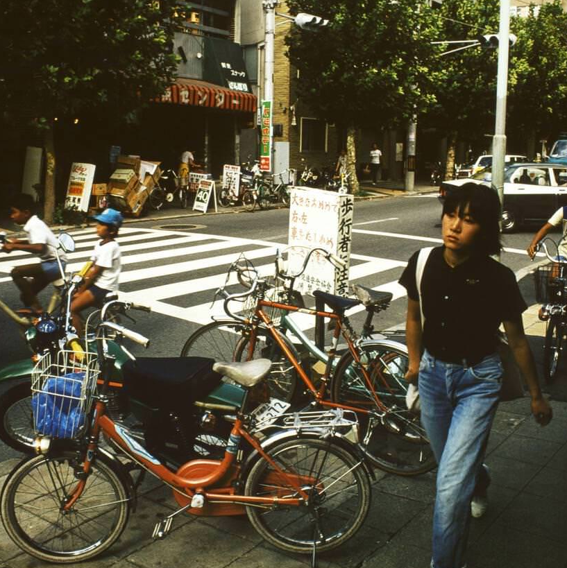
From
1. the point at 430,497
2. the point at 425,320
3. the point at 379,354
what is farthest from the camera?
the point at 379,354

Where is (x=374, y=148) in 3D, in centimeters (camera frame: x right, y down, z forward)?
(415, -619, 3253)

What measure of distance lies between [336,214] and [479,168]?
58.6ft

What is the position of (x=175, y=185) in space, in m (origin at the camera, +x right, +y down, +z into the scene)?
(-3.38, -3.11, 22.51)

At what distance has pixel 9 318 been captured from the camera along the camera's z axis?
856 centimetres

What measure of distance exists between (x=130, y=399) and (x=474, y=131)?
33885 millimetres

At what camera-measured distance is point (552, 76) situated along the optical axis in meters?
38.7

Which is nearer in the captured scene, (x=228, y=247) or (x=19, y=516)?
(x=19, y=516)

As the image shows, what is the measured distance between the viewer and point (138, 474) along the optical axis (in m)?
4.72

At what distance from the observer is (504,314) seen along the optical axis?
324cm

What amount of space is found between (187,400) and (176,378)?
135 mm

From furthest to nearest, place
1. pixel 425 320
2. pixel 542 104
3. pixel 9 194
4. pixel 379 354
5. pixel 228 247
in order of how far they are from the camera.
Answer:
pixel 542 104
pixel 9 194
pixel 228 247
pixel 379 354
pixel 425 320

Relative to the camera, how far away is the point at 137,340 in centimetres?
405

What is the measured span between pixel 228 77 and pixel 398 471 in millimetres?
24363

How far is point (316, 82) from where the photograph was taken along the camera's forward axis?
26070mm

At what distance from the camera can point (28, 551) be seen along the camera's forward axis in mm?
3657

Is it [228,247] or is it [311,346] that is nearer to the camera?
[311,346]

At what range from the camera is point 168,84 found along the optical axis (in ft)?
60.6

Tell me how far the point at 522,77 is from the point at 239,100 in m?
17.8

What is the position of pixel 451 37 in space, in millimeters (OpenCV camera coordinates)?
(7994, -11764, 33683)

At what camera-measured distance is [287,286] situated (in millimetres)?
6263

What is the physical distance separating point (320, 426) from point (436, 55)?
25.9 meters

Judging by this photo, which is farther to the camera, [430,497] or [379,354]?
[379,354]
